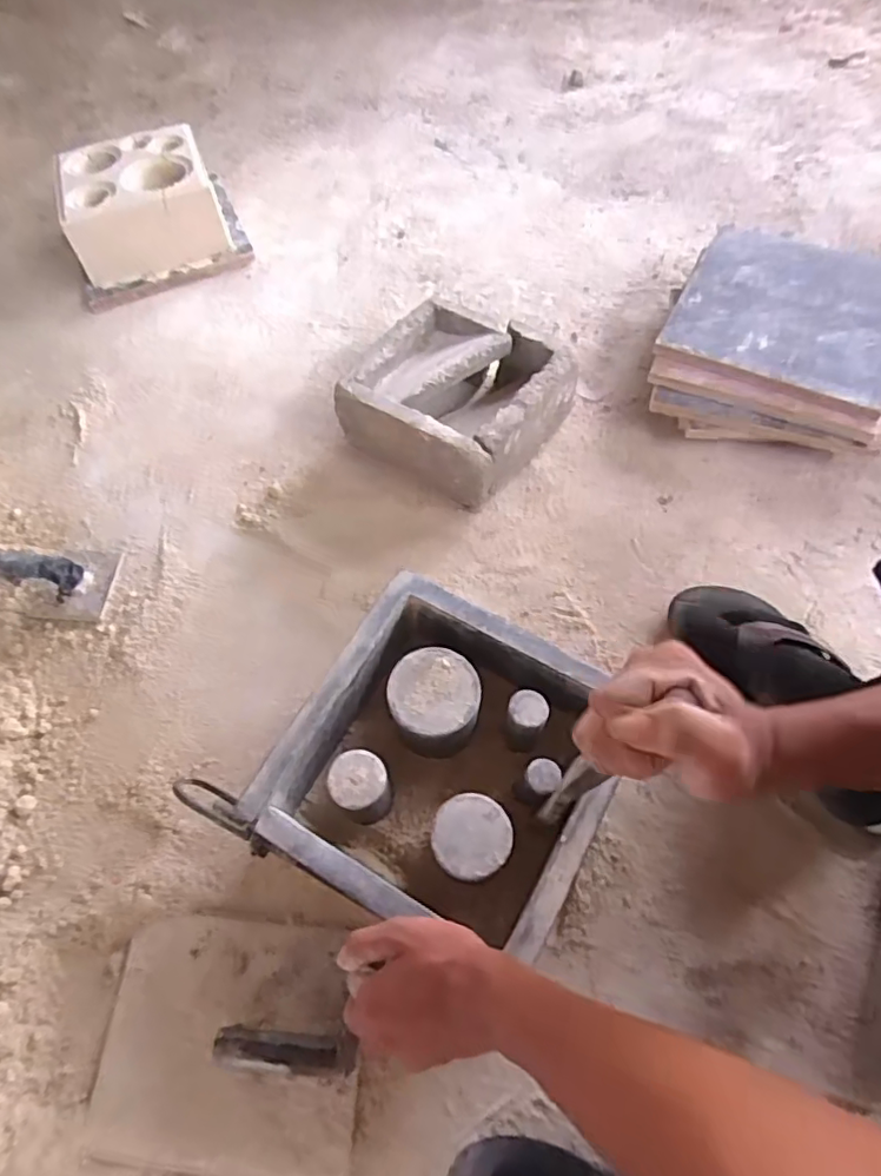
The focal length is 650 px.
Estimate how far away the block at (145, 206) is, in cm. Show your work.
Endpoints: (63, 233), (211, 181)
Physical size ≈ 22.3 cm
Size in the image = √((211 − 63)² + (233 − 181)²) = 157 px
Distance from the camera = focal length × physical size ÷ size in the image = 650 × 22.3 ÷ 157 = 92.3 cm
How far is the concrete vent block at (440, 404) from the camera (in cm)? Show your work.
Endpoints: (370, 348), (544, 444)
Physical size ≈ 23.5 cm
Size in the image = √((544 − 370)² + (444 − 348)²) = 199 px
Distance from the camera = focal length × physical size ÷ size in the image = 650 × 23.5 ÷ 199 = 76.8 cm
